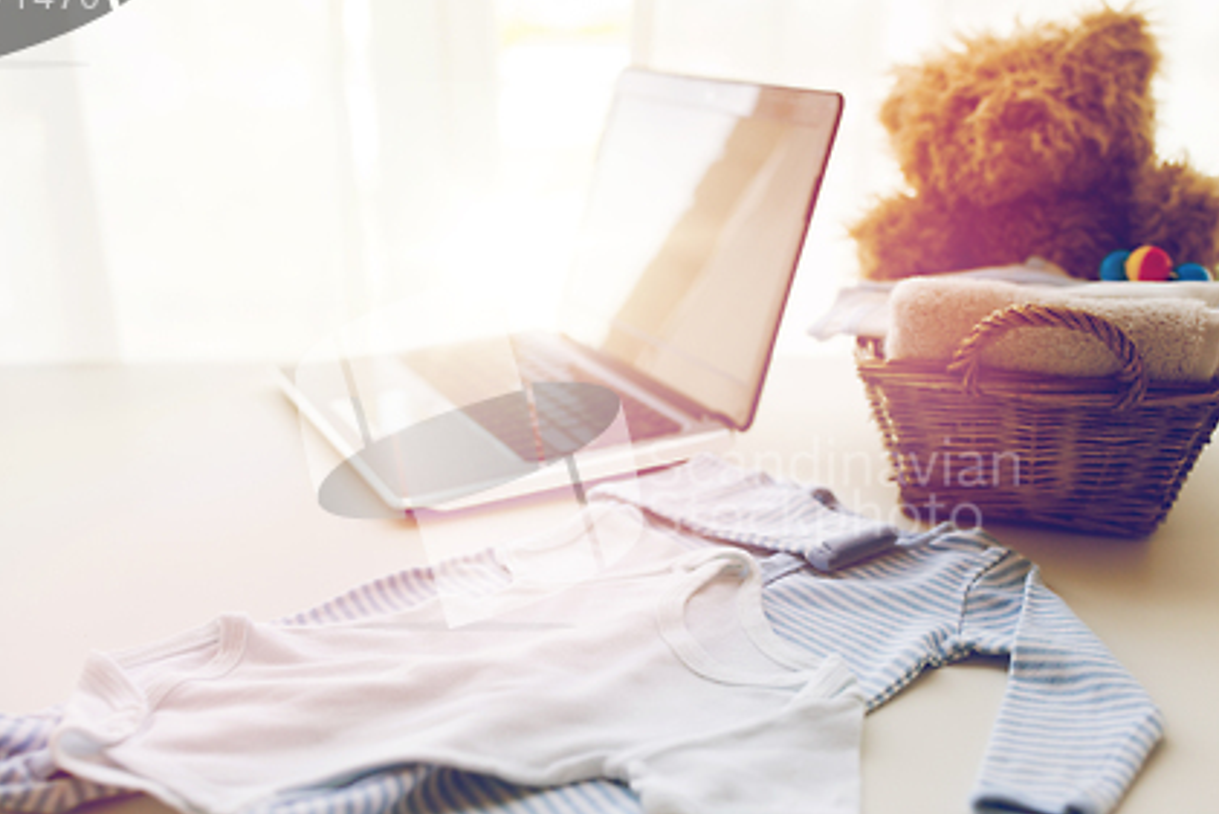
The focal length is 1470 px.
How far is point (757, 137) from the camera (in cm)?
90.3
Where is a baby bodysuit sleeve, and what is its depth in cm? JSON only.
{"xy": [1052, 711], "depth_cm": 62.6}
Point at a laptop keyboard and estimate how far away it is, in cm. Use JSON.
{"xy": [554, 407], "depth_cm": 91.6}
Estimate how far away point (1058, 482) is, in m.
0.780
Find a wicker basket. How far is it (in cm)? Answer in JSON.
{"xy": [1040, 433], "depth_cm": 76.4}
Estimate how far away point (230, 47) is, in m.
1.320
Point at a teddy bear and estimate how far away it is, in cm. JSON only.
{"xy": [1038, 157], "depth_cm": 98.2}
